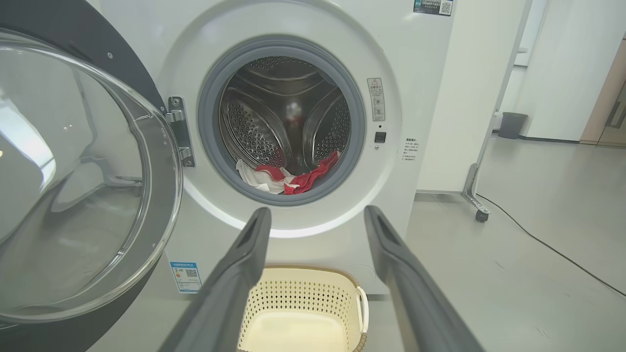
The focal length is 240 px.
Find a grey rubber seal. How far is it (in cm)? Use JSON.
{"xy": [264, 47], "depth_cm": 41.1}
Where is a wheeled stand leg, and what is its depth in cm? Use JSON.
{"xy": [468, 194], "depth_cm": 122.8}
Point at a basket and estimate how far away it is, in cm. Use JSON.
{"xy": [305, 317], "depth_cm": 61.8}
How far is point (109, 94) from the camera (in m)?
0.272
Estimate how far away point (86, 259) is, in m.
0.279
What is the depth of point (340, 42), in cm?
40.4
